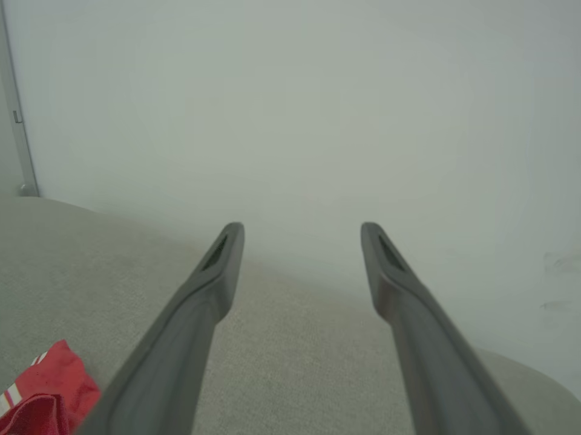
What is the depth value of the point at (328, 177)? 60.3cm
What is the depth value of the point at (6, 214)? 54.9cm
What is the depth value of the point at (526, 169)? 47.9cm
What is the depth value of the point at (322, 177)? 60.8cm
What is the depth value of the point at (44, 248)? 46.7cm
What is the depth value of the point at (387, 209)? 58.4cm
